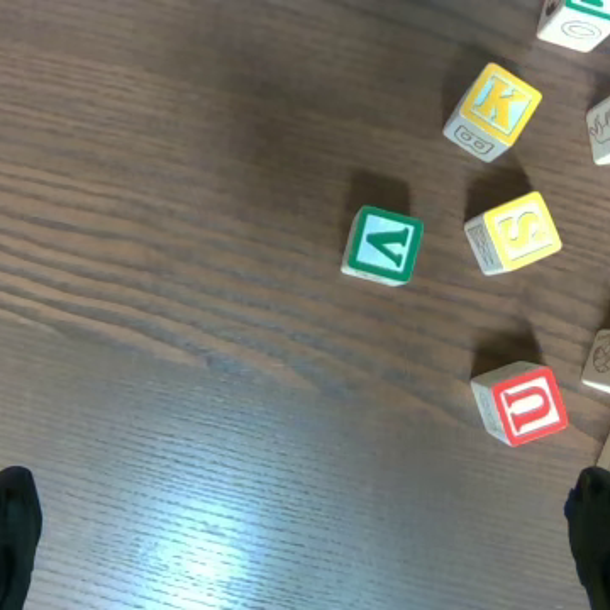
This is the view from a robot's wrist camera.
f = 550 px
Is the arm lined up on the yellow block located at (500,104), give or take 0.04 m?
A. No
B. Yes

A

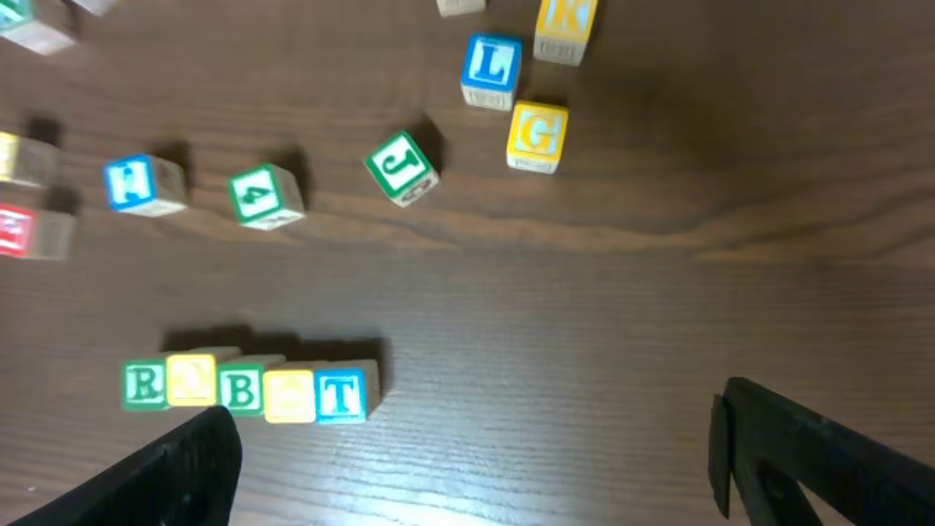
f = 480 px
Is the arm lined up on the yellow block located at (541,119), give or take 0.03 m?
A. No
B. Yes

A

